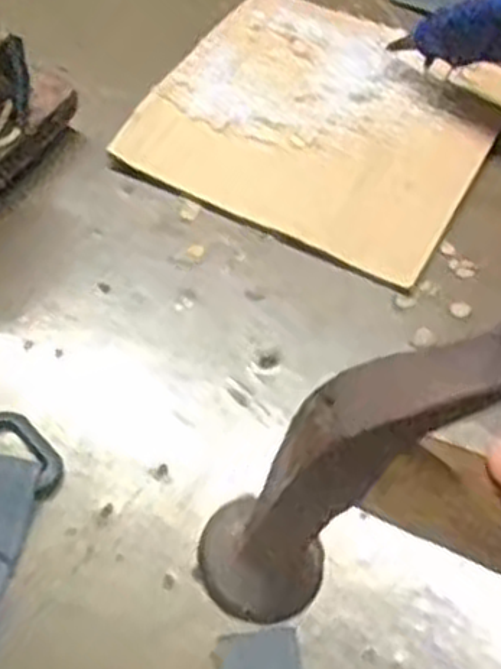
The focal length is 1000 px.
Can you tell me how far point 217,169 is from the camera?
458 mm

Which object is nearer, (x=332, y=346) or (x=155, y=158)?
(x=332, y=346)

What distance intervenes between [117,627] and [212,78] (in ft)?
0.872

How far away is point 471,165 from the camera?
462 millimetres

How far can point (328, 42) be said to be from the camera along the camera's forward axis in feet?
1.663

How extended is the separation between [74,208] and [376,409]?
0.264 m

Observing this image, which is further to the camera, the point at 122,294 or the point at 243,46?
the point at 243,46

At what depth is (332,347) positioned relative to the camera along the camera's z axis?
0.406 meters

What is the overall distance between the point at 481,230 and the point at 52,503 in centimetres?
21.9

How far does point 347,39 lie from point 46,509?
0.934 feet

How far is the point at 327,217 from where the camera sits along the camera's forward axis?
0.444 m

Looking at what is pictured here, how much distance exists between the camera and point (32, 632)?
0.342 m

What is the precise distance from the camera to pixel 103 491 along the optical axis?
36.9 cm

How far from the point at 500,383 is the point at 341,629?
159mm

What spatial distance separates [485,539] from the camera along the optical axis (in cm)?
24.1

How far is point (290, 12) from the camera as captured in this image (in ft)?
1.717

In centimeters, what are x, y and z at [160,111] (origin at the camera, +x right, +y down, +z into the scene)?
(-4.3, -10.7, 47.6)

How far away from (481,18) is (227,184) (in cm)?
13.9

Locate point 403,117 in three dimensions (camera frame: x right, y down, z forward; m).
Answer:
(0.075, -0.106, 0.481)

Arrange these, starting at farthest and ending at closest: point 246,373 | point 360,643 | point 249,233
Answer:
point 249,233 > point 246,373 > point 360,643

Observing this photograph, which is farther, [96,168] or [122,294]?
[96,168]

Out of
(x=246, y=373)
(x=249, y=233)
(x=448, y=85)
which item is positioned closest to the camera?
(x=246, y=373)

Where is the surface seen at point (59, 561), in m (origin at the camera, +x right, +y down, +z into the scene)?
(-0.065, 0.076, 0.355)
